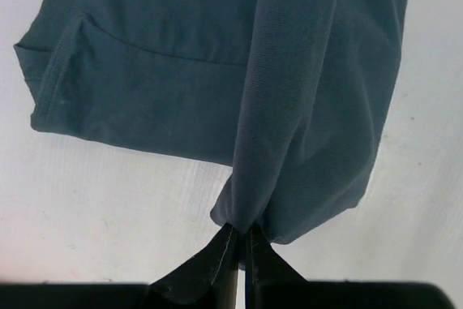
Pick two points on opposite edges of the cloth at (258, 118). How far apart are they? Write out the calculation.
True size ≈ 28.7 cm
Edges: (32, 118), (385, 118)
Size in the image = 385 − 32 = 353 px
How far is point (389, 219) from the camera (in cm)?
28.6
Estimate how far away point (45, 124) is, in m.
0.26
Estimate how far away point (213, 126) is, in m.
0.26
